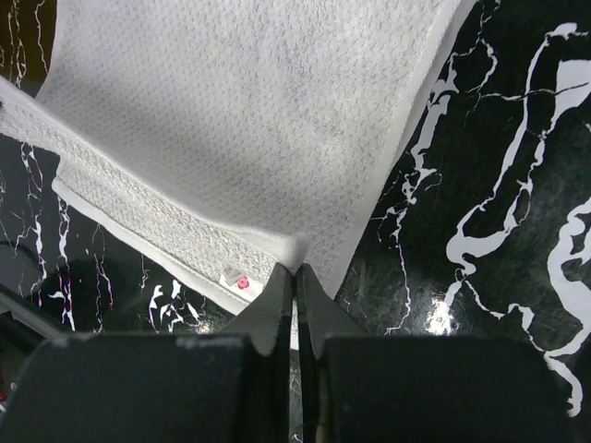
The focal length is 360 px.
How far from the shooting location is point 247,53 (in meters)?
0.186

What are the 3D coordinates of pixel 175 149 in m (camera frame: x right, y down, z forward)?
(-0.073, -0.045, 0.213)

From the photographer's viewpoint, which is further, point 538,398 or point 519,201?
point 519,201

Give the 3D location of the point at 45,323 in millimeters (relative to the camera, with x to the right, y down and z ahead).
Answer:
(-237, 91, 333)

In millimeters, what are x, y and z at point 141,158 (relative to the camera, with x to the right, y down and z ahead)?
(-95, -41, 218)

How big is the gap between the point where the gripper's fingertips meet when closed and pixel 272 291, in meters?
0.039

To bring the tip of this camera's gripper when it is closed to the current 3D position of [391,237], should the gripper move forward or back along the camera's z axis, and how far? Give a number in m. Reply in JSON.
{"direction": "forward", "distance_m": 0.029}

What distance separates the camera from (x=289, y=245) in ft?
0.458

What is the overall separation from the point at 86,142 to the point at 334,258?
0.148 m

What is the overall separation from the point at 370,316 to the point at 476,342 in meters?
0.162

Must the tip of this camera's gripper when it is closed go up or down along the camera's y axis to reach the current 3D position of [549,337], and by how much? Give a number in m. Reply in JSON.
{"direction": "down", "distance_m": 0.029}

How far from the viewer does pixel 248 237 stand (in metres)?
0.151

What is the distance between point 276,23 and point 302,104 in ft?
0.136

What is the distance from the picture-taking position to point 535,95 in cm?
14.3

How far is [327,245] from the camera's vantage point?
184mm

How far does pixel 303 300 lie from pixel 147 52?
0.623 ft

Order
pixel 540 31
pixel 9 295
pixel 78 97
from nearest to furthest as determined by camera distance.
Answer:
pixel 540 31 < pixel 78 97 < pixel 9 295

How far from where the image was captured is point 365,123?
16.9 cm

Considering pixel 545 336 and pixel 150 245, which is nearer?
pixel 545 336

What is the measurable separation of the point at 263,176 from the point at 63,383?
0.167m

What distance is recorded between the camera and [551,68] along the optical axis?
0.456 feet

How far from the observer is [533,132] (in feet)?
0.476

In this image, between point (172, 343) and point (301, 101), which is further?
point (301, 101)

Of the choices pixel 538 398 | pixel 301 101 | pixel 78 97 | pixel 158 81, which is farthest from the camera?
pixel 78 97

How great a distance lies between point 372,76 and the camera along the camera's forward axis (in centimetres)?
16.3

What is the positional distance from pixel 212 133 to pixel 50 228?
0.641 ft

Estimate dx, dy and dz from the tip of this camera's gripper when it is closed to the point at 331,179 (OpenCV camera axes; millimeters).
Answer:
(17, -42, 30)
